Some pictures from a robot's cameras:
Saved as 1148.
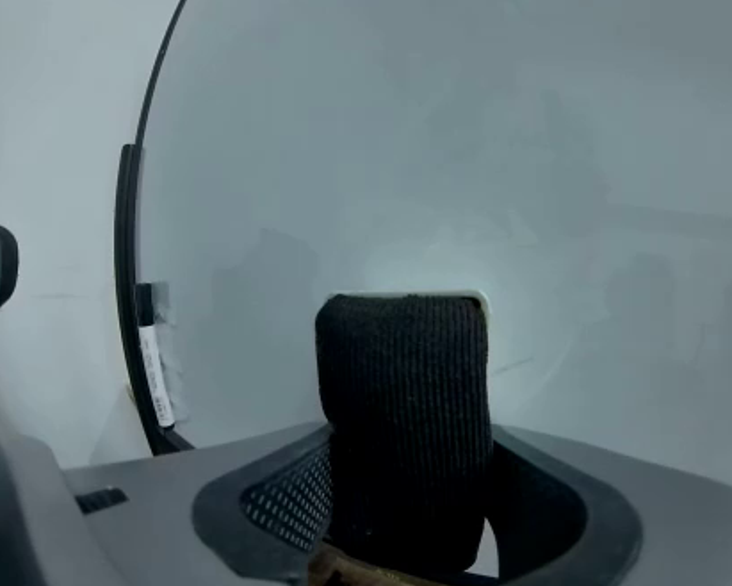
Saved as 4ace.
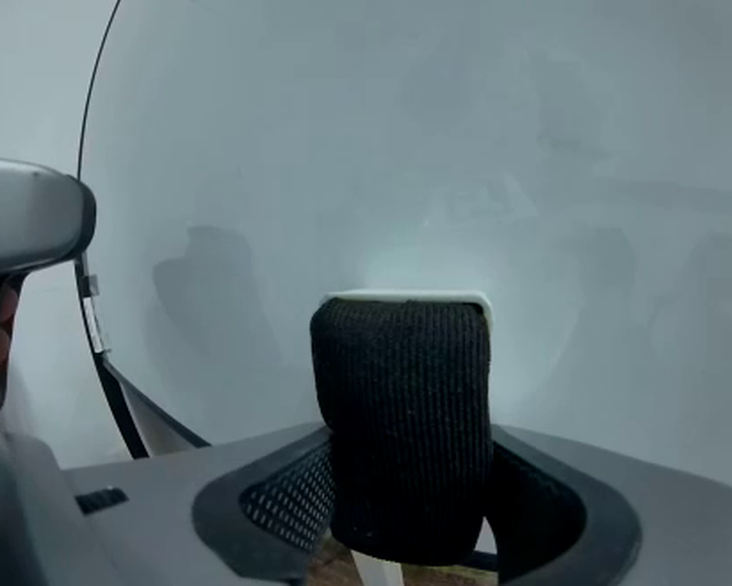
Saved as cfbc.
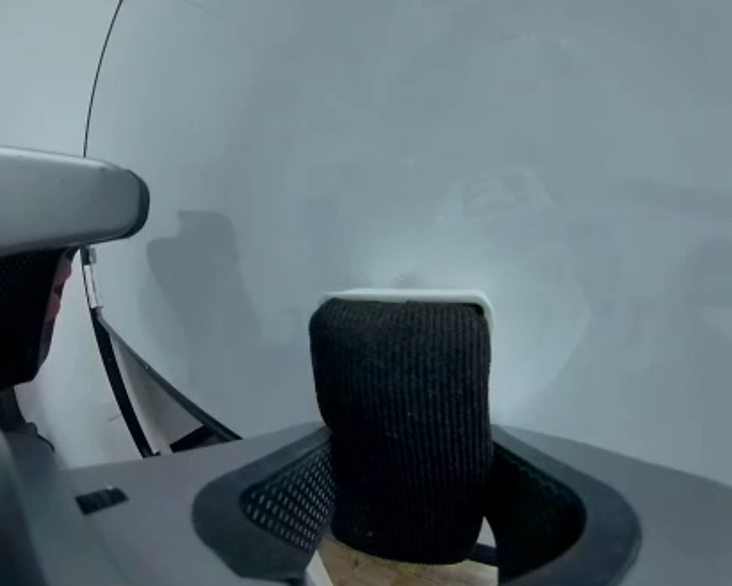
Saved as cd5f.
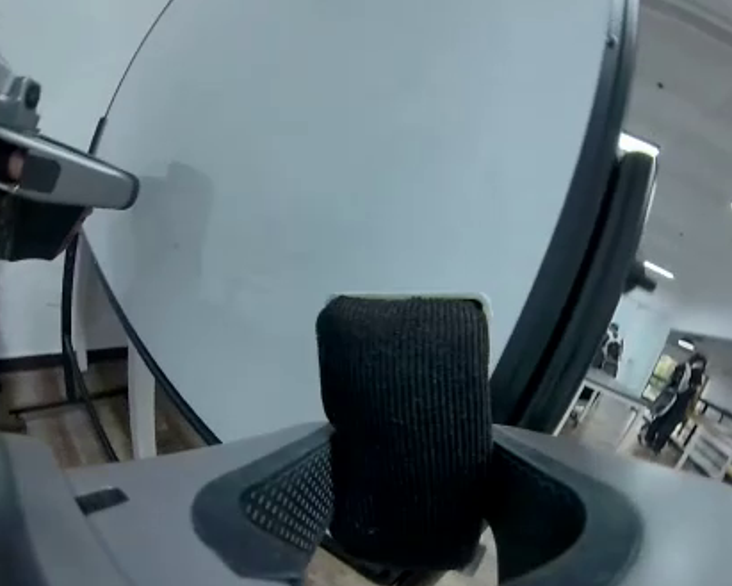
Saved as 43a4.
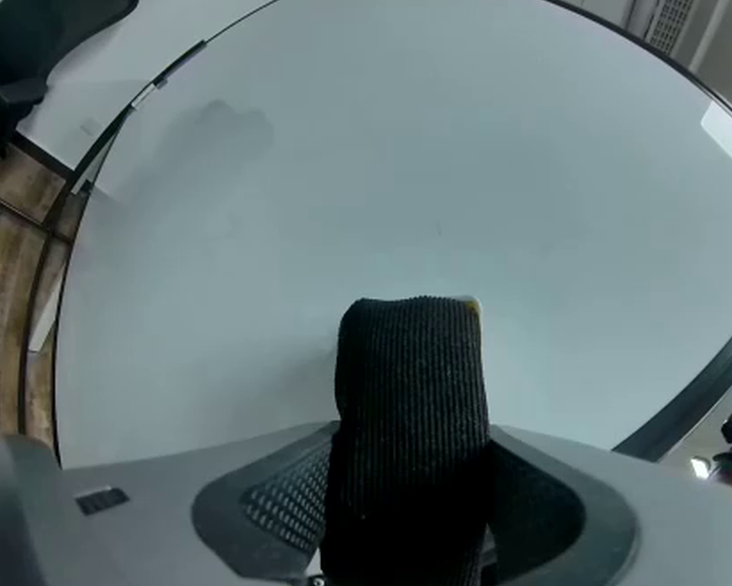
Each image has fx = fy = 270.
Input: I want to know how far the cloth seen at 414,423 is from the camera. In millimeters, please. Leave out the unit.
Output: 83
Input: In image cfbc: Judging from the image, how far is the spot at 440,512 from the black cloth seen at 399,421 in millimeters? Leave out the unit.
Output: 40
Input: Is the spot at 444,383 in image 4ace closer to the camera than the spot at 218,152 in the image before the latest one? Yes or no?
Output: Yes
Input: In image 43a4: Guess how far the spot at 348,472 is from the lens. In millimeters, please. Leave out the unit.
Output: 86
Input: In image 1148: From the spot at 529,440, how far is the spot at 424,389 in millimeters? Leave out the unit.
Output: 46
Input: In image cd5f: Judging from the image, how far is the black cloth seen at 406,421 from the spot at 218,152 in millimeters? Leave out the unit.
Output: 285
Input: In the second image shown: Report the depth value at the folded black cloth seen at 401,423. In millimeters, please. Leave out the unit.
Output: 77
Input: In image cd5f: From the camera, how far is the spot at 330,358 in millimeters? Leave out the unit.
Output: 93
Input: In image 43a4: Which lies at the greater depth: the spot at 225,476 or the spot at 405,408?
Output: spot at 405,408
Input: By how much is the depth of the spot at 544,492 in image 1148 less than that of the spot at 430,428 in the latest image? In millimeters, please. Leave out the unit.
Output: 26
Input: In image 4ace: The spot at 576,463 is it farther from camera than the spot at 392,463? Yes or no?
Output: No
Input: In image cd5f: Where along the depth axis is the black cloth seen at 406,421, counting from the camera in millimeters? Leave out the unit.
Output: 81
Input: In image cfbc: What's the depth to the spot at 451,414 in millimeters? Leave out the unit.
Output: 74
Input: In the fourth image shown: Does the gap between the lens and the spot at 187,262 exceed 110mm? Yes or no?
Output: Yes
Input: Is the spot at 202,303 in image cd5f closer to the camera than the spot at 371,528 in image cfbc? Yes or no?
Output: No
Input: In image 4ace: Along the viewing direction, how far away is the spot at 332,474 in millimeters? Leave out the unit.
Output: 93
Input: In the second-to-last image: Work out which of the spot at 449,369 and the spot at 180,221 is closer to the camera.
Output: spot at 449,369
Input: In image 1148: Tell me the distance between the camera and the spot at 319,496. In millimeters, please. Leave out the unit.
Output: 88
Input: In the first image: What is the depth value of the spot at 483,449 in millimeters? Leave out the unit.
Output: 78
